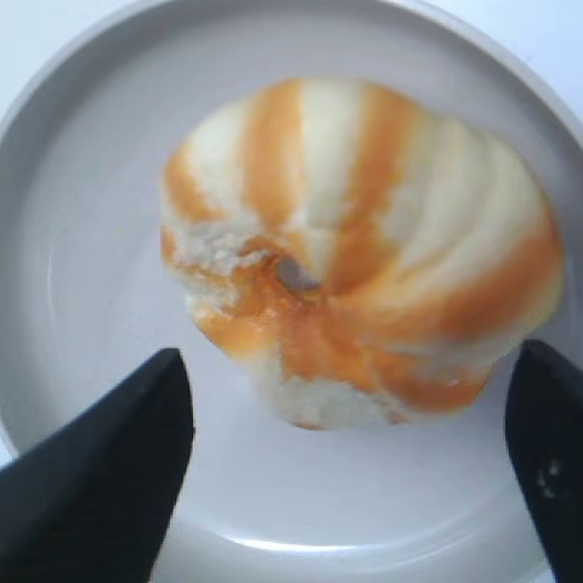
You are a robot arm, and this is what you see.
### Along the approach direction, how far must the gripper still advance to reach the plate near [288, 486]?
I'd say 6.4 centimeters.

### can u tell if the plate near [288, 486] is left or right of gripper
The answer is left.

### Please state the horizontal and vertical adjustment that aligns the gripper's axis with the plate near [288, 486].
It's 2.2 centimeters to the left and 8.6 centimeters down in the gripper's frame.

